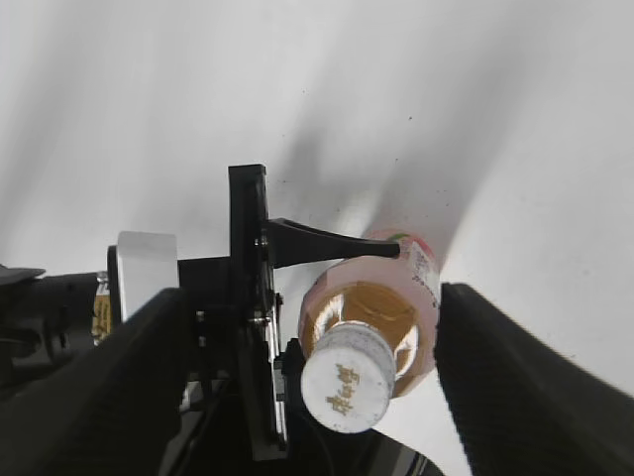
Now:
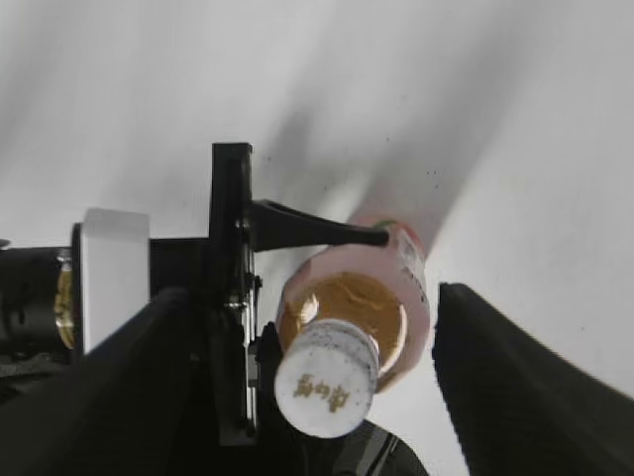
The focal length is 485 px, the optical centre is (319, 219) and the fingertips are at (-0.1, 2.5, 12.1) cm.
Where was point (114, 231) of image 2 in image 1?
[147, 253]
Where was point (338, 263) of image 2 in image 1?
[352, 273]
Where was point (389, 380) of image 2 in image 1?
[408, 384]
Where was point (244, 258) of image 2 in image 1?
[264, 275]
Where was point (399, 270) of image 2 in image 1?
[410, 278]
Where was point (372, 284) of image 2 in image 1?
[386, 292]
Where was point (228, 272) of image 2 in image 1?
[250, 289]
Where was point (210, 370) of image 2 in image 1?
[240, 385]
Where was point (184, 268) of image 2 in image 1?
[208, 285]
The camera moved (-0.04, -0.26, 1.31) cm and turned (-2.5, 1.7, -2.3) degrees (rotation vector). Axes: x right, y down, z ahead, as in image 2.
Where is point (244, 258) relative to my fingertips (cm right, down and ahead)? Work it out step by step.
In image 1: (264, 275)
Lens distortion: small
Without the rotation = (264, 275) rotated by (2.5, -1.7, 2.3) degrees = (248, 251)
Parallax in y = 251 − 258 = -7 px, too small to triangulate
Estimated depth ≈ 23.7 cm
Right of the camera = (x − centre x) × depth ÷ focal length = (244 − 319) × 23.7 ÷ 485 = -3.7 cm
Down from the camera = (y − centre y) × depth ÷ focal length = (258 − 219) × 23.7 ÷ 485 = 1.9 cm
Offset = (right, down, depth) − fingertips = (-3.7, 1.9, 23.7) − (-0.1, 2.5, 12.1) = (-3.6, -0.6, 11.6) cm
Between the fingers? no
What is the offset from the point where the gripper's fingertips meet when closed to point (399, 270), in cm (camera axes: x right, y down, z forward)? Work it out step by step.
In image 1: (410, 278)
Lens distortion: small
Without the rotation = (410, 278) rotated by (2.5, -1.7, 2.3) degrees = (393, 260)
Parallax in y = 260 − 270 = -10 px
Pixels from centre = 260 − 219 = 41 px
Depth = (focal length × move down − pixels from centre × move ahead) ÷ parallax = (485 × (-0.26) − 41 × 1.31) ÷ (-10) = (-126.1 − 53.71) ÷ (-10) = -179.81 ÷ (-10) = 18.0 cm
Right of the camera = (x − centre x) × depth ÷ focal length = (399 − 319) × 18.0 ÷ 485 = 3.0 cm
Down from the camera = (y − centre y) × depth ÷ focal length = (270 − 219) × 18.0 ÷ 485 = 1.9 cm
Offset = (right, down, depth) − fingertips = (3.0, 1.9, 18.0) − (-0.1, 2.5, 12.1) = (3.1, -0.6, 5.9) cm
Between the fingers? no
